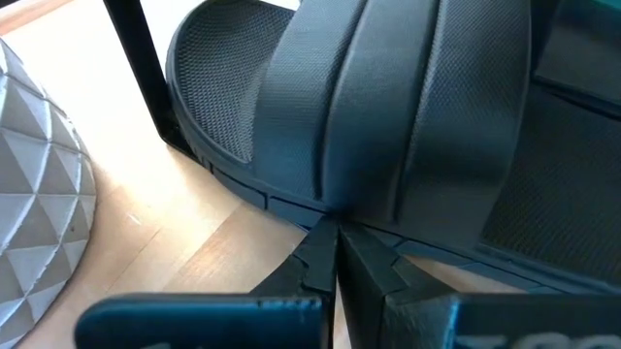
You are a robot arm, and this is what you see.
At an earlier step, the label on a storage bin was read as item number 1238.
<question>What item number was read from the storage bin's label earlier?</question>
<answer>Item number 1238.</answer>
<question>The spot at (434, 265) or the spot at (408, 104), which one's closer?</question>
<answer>Between the spot at (408, 104) and the spot at (434, 265), the one that comes first in depth is the spot at (408, 104).</answer>
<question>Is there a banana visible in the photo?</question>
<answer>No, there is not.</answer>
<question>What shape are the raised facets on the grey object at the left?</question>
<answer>Triangular or diamond-like.</answer>
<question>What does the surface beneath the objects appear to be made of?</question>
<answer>The surface appears to be made of wood or a wood-effect material.</answer>
